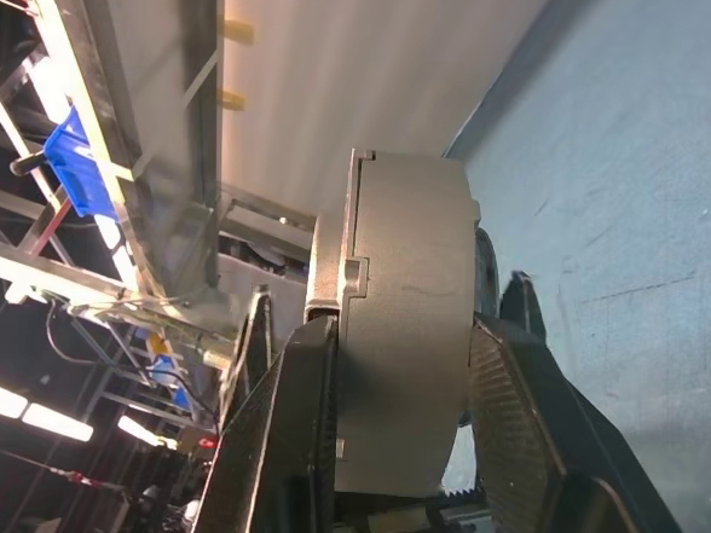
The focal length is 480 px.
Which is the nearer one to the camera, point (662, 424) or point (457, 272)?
point (457, 272)

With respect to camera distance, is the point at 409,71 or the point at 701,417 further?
the point at 409,71

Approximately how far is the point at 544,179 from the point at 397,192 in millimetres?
349

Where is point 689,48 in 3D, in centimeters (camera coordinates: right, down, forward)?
(20.1, -13.1, 29.1)

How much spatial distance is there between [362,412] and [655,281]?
8.45 inches

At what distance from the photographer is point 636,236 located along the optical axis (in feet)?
0.89

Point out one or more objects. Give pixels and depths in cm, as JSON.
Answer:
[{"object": "housing", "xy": [402, 323], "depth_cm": 9.1}]

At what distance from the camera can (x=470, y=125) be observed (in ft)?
2.42

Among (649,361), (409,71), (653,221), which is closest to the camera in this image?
(649,361)

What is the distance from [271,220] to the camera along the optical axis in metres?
1.14

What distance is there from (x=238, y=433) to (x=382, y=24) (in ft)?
2.31

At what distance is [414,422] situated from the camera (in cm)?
9.7

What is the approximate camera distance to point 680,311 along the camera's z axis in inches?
8.81

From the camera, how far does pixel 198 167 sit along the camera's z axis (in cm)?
85.7

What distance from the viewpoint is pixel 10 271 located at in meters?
0.87

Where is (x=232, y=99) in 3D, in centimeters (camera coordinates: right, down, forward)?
(-22.3, -30.3, 86.8)

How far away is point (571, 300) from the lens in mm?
309

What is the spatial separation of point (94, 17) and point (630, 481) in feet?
1.67
